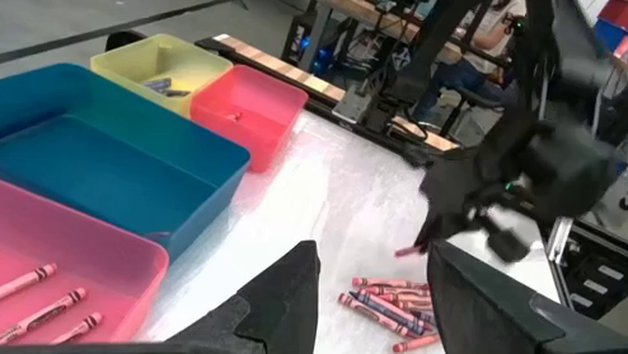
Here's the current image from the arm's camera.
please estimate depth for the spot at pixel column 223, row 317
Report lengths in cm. About 6.7cm.
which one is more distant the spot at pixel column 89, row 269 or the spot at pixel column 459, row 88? The farther one is the spot at pixel column 459, row 88.
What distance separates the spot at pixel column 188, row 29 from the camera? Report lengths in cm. It's 292.3cm away.
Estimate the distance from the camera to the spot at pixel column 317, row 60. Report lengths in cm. Roughly 233.0cm from the viewpoint.
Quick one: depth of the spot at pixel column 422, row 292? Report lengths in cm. Its depth is about 47.6cm.
